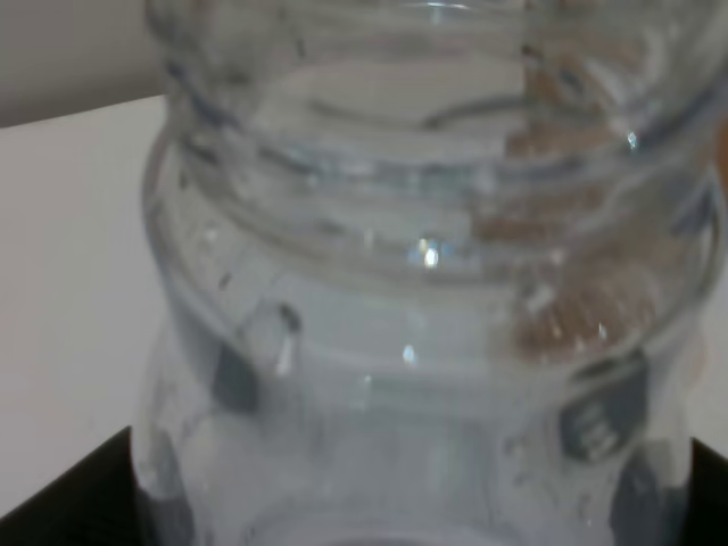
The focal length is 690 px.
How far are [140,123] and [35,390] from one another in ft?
0.488

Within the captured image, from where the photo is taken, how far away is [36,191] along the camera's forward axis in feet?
0.868

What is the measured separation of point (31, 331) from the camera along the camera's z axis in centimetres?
20.9

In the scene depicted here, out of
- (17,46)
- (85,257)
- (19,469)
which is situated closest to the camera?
(19,469)

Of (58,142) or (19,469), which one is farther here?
(58,142)

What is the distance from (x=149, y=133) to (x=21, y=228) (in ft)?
0.243

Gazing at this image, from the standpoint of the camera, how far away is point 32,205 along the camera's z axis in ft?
0.845

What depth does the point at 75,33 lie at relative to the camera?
0.328 meters

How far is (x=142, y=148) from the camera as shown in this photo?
290 millimetres

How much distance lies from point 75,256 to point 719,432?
0.674 ft

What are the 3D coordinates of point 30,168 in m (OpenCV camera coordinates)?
(-0.131, -0.039, 0.276)

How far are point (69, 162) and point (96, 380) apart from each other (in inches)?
4.74

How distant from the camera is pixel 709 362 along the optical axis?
0.212 meters

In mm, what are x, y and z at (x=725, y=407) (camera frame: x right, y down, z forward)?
(102, 39, 196)

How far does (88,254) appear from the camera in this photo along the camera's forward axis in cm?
23.8

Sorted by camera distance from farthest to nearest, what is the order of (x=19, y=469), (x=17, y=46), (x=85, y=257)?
(x=17, y=46) > (x=85, y=257) > (x=19, y=469)

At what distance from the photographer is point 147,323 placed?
21.3 cm

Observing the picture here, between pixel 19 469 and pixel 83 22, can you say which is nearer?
pixel 19 469

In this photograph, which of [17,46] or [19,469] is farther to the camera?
[17,46]

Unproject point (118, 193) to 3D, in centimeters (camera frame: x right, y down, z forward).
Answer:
(-9.3, -2.8, 26.5)

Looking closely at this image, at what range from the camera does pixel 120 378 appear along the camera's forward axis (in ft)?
0.645

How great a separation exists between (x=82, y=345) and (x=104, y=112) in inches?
5.70

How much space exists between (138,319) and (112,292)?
0.016 meters
